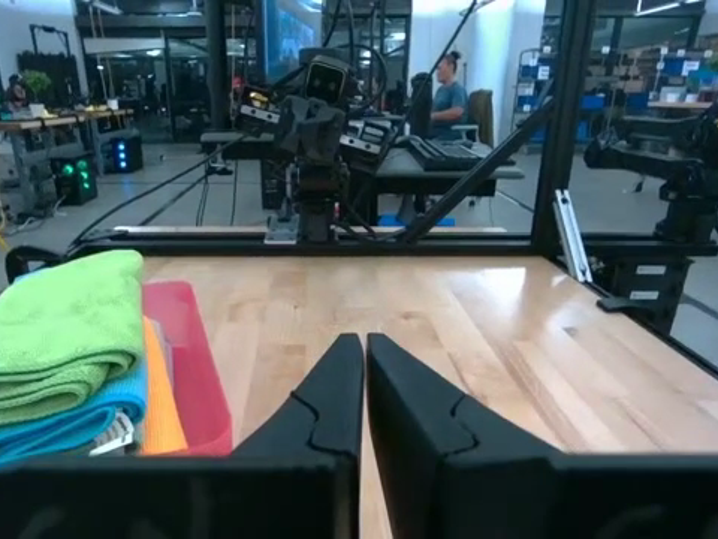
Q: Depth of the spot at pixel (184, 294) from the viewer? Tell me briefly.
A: 45.9 centimetres.
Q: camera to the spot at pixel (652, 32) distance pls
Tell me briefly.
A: I'd say 420.1 centimetres.
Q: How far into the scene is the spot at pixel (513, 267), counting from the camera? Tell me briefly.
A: Depth: 75.0 centimetres.
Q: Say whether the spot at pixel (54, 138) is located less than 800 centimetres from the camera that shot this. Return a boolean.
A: true
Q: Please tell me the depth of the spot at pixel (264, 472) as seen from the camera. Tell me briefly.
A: 3.4 centimetres.
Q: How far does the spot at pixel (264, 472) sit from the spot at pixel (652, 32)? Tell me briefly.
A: About 521.1 centimetres apart.
